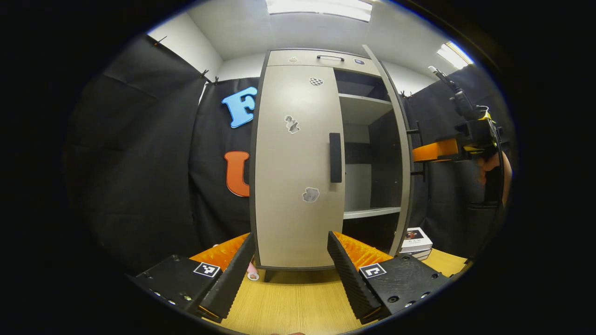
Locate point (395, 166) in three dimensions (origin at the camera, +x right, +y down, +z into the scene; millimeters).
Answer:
(363, -14, 461)

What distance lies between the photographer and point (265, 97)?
38.9 cm

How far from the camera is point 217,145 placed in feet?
2.646

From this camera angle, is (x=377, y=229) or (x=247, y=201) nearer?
(x=377, y=229)

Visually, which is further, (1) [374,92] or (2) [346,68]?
(1) [374,92]

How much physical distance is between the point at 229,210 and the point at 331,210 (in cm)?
67.0

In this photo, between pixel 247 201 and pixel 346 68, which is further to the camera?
pixel 247 201

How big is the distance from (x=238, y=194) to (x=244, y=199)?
0.161ft

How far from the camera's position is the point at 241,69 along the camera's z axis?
105.6cm

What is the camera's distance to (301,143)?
38.3cm

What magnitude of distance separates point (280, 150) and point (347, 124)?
442mm

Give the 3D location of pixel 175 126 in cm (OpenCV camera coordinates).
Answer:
(-65.8, -26.8, 57.8)

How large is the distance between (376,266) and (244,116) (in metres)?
0.982

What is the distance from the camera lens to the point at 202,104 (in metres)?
0.770

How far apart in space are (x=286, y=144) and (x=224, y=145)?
606 millimetres

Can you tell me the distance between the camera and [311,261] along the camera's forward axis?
370 mm

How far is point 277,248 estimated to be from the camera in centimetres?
36.7

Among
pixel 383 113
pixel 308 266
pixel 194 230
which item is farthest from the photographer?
pixel 194 230

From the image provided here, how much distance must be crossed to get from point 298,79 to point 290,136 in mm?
233

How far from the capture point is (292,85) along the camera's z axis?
0.395m

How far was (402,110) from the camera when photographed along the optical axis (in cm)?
35.9

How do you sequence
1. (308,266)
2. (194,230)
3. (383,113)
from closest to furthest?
(308,266) → (383,113) → (194,230)

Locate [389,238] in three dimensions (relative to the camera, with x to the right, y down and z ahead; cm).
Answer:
(35.4, 30.1, 43.0)
